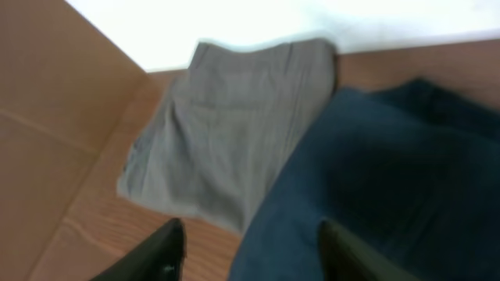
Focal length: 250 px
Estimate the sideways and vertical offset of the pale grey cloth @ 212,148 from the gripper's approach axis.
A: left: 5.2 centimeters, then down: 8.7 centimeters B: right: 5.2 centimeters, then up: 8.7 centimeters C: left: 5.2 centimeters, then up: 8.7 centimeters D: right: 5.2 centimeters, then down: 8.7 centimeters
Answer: A
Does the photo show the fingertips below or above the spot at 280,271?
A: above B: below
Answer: A
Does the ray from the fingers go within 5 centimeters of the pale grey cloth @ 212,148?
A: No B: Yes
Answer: A
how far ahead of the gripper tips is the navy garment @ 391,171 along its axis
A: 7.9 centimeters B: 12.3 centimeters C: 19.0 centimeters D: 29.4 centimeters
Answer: B
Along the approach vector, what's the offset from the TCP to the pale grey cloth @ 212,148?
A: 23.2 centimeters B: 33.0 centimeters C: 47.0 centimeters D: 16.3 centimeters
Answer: A
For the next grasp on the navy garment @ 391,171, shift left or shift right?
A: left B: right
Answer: B
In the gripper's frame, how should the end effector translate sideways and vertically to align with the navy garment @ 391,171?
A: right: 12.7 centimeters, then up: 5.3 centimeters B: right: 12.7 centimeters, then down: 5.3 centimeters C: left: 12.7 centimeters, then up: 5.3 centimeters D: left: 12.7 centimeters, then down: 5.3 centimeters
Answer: B
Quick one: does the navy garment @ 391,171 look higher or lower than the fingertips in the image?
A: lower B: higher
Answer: B
